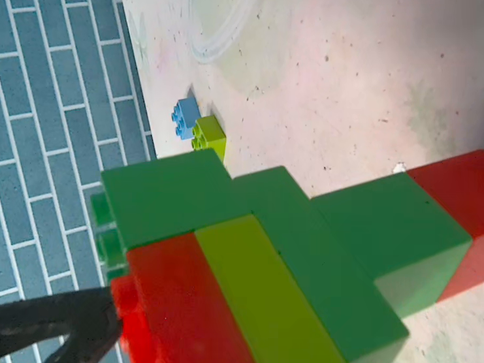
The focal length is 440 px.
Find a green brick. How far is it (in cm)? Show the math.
Position in the image: (171, 196)
Endpoints: (95, 216), (229, 178)
Size in the image = sqrt((229 - 95)^2 + (216 - 178)^2) = 139 px
Real size ≈ 4.2 cm
Depth = focal length * real size / size in the image = 440 * 4.2 / 139 = 13.3 cm
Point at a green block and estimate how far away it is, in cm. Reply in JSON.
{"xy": [363, 324], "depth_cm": 11.0}
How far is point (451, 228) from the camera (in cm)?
13.6
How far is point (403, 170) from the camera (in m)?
0.208
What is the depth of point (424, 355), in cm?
22.0
